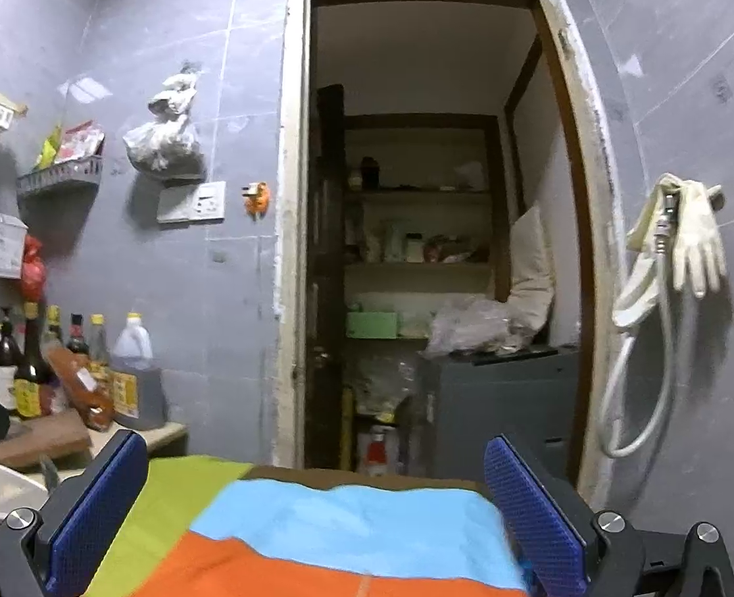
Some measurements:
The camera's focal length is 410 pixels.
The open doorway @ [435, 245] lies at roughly 2.11 m from the camera.
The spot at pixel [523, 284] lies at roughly 1.68 m from the camera.
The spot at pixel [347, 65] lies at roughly 1.90 m from the camera.
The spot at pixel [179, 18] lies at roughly 0.88 m from the camera.
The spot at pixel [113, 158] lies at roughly 0.87 m from the camera.
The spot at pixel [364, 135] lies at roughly 2.17 m from the camera.
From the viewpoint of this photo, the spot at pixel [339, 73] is 1.96 m away.
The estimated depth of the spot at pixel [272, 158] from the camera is 0.84 m.
